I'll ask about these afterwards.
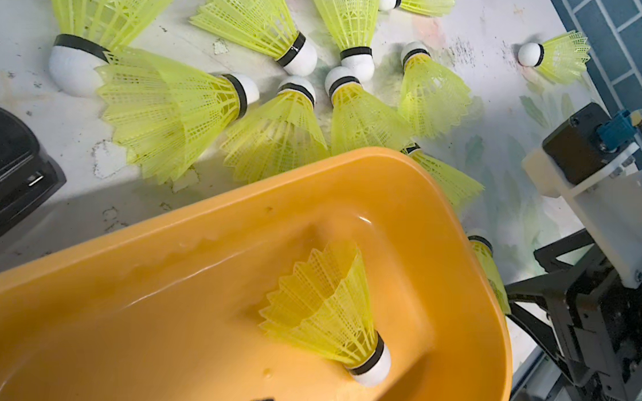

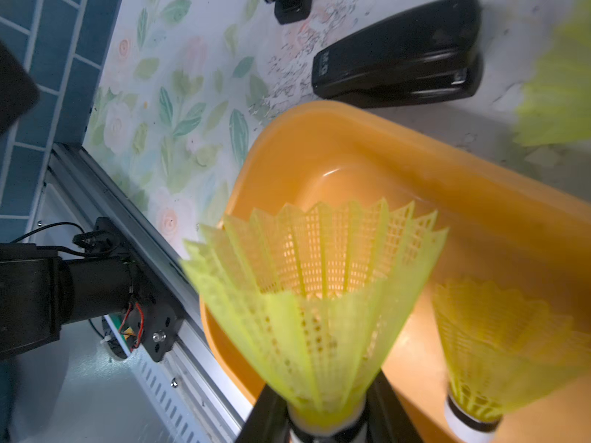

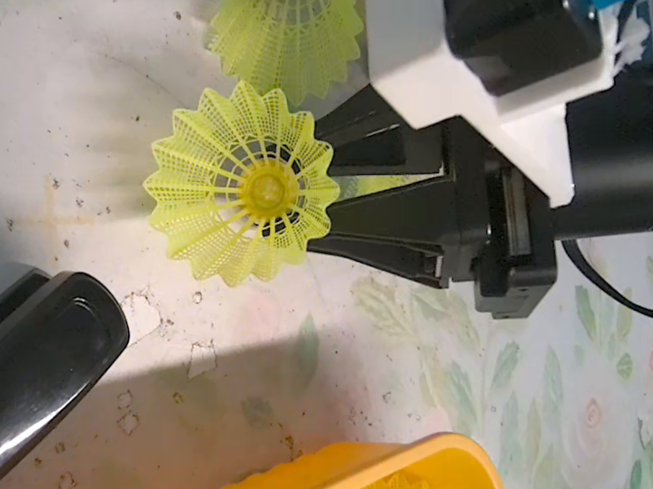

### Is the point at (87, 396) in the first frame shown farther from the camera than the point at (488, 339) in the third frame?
No

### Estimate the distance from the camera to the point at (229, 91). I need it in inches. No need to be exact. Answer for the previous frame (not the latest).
Approximately 10 inches

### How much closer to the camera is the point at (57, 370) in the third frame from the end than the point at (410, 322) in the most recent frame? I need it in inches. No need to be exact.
6 inches

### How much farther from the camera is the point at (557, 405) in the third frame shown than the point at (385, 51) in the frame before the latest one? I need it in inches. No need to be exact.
14 inches

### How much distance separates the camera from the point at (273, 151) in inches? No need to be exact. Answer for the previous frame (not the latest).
Approximately 6 inches

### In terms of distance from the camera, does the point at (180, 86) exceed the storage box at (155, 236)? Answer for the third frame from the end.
Yes

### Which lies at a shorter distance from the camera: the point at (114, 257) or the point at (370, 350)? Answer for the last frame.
The point at (114, 257)

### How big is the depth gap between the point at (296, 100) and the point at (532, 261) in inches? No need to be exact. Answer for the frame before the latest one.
Approximately 4 inches

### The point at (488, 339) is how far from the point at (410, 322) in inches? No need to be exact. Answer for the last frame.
Approximately 3 inches

